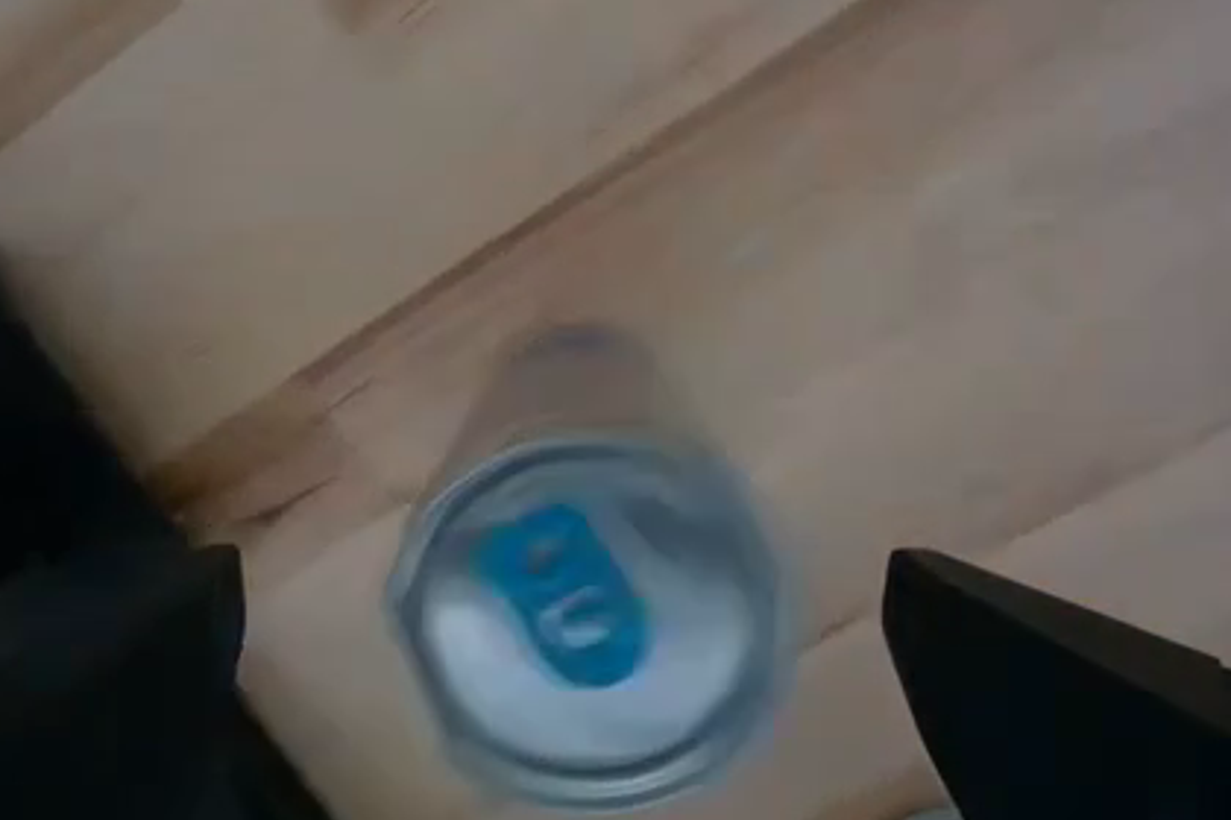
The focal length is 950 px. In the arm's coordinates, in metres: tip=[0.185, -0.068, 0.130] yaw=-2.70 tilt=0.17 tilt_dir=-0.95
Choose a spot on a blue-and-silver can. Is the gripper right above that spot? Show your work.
Blue-and-silver can: pixel (581, 613)
Where the gripper would land: (582, 571)
Gap right in the picture ≈ 0.000 m
Gap up in the picture ≈ -0.005 m
Picture right, in the arm's axes = (cos(yaw), sin(yaw)) = (cos(-2.70), sin(-2.70)) = (-0.904, -0.427)
Picture up, in the arm's axes = (-sin(yaw), cos(yaw)) = (0.427, -0.904)
Move = gap right × picture right + gap up × picture up = 0.000 × (-0.904, -0.427) + (-0.005) × (0.427, -0.904) = (-0.002, 0.005) m
New position = tip + move = (0.185, -0.068) + (-0.002, 0.005) = (0.183, -0.063) m
Distance to move = √((-0.002)² + 0.005²) = 0.005 m
Lined up (within 0.02 m)? 0.005 < 0.02, so yes
